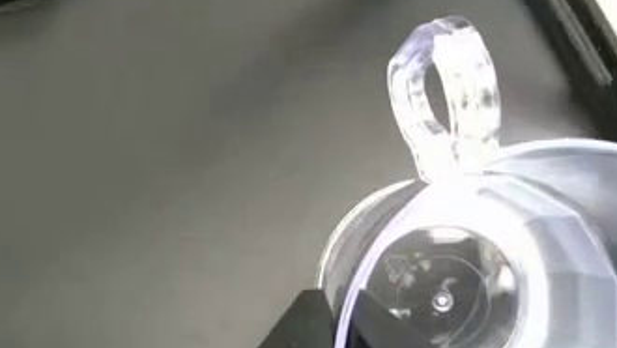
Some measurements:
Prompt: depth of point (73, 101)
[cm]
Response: About 30.5 centimeters.

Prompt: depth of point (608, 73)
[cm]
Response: About 56.4 centimeters.

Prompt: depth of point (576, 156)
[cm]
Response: About 12.9 centimeters.

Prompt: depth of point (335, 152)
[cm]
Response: About 38.4 centimeters.

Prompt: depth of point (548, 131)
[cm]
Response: About 51.3 centimeters.

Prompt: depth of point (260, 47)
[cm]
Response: About 38.1 centimeters.

